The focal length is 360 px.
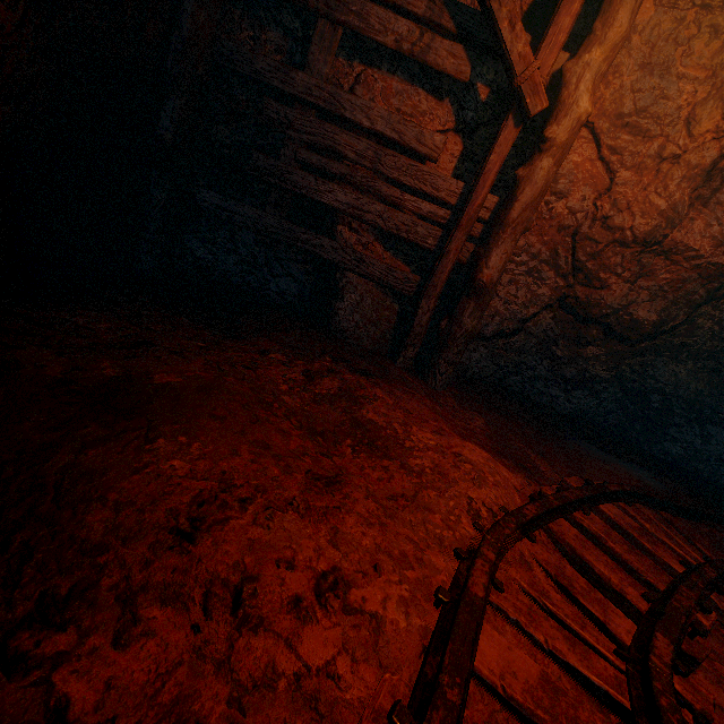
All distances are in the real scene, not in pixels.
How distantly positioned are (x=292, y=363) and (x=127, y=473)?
5.40 feet

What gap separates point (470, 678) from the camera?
119 cm

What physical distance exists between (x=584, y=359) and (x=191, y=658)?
5284 millimetres

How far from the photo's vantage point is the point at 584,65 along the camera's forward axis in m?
3.13

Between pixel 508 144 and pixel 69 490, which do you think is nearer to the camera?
pixel 69 490

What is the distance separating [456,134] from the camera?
3.89 metres

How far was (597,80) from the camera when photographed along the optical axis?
319 cm

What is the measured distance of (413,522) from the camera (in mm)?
1799

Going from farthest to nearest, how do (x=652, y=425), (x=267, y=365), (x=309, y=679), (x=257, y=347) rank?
(x=652, y=425), (x=257, y=347), (x=267, y=365), (x=309, y=679)

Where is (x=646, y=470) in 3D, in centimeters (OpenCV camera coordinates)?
(336, 127, 427)

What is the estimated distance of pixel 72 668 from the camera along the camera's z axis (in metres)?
0.92

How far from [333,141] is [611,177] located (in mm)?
3029

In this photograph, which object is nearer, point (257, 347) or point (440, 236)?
point (257, 347)

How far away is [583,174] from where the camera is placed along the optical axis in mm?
3975

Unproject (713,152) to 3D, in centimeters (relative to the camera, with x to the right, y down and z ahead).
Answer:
(342, -204, 352)

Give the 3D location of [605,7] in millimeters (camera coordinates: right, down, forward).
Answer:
(2044, -2974, 3035)

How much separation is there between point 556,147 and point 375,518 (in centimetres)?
355

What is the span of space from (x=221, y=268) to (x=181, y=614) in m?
4.42

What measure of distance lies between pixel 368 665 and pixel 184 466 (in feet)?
3.20

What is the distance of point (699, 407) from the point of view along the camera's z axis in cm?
493

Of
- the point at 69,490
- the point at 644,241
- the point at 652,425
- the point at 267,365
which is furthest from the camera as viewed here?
the point at 652,425

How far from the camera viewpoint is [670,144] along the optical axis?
3.70m

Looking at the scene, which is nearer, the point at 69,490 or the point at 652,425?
the point at 69,490
